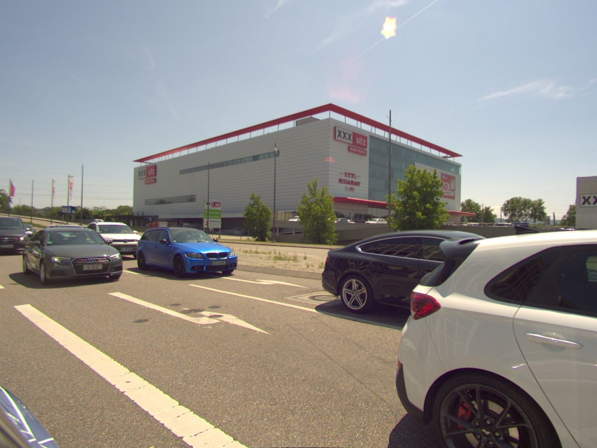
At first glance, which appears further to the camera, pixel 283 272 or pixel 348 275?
pixel 283 272

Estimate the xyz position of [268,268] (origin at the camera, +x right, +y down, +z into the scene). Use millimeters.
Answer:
(-934, 1393, 11895)

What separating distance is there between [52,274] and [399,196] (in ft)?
103

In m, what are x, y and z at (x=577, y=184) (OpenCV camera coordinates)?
(23.39, -3.21, 30.38)

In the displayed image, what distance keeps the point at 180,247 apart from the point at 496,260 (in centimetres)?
1002

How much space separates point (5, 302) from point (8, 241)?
13966mm

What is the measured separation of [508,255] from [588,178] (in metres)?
35.9

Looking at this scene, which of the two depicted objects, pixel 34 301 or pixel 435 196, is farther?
pixel 435 196

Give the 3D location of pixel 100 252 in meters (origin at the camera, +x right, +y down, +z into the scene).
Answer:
(-5.15, 0.71, 9.90)

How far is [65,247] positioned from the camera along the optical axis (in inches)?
389

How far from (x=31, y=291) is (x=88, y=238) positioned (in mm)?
3418

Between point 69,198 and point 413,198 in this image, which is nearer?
point 413,198

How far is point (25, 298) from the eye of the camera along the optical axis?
773cm

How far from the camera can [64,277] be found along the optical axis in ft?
30.5

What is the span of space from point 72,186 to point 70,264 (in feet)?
260

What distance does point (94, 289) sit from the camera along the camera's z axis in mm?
8769

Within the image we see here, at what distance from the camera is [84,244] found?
10188 mm

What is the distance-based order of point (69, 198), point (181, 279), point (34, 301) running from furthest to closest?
point (69, 198) → point (181, 279) → point (34, 301)

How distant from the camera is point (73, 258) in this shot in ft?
30.8

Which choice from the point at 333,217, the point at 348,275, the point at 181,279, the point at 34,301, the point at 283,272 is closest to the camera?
the point at 348,275

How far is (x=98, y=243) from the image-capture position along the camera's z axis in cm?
1079

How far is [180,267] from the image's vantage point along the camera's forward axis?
1074 centimetres

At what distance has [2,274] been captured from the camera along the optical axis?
1142 centimetres
